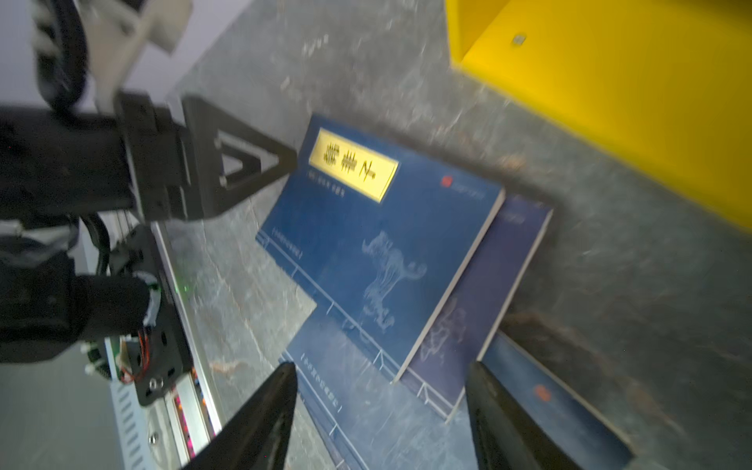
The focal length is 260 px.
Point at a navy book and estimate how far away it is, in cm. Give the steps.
Pixel: (380, 219)
Endpoints: (323, 305), (412, 151)
Size in the image = √((412 - 323)² + (305 - 151)²) = 178 px
Actual size ≈ 12.5 cm
Depth = focal length × actual size / size in the image = 260 × 12.5 / 178 = 18.3 cm
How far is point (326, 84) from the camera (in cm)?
30.0
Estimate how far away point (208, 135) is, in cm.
15.5
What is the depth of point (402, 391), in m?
0.17
